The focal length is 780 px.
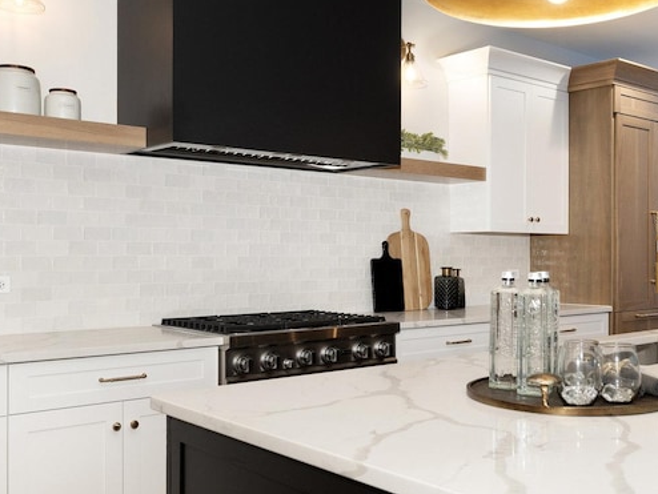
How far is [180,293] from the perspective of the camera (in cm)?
388

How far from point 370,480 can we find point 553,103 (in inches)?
179

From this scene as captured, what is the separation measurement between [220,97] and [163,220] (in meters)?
0.74

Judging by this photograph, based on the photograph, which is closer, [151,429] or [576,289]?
[151,429]

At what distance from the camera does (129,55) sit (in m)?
3.60

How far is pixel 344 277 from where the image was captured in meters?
4.59

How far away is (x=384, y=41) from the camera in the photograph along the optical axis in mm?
4011

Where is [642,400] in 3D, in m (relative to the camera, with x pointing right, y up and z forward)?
(0.68, -0.33, 1.66)

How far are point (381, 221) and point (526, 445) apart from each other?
3.48 metres

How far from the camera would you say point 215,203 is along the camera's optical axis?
4.02 metres

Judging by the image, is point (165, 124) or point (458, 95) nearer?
point (165, 124)

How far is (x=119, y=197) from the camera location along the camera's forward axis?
3.69 meters

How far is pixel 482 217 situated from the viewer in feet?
16.3

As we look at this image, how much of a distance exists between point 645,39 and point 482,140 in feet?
5.62

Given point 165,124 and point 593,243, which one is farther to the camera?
point 593,243

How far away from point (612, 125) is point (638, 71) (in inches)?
17.7

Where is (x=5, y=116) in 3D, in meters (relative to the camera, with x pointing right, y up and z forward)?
(-1.23, 0.50, 3.03)

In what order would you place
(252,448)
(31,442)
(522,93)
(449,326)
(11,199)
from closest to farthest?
(252,448) → (31,442) → (11,199) → (449,326) → (522,93)

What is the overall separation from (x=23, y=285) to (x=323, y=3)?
188 cm

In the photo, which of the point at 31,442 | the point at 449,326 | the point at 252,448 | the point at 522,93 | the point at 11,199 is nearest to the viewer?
the point at 252,448

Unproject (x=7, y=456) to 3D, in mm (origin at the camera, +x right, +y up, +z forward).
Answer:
(-1115, -726, 2762)

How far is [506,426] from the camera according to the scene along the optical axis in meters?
1.48

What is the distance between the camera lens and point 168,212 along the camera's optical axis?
3852 millimetres
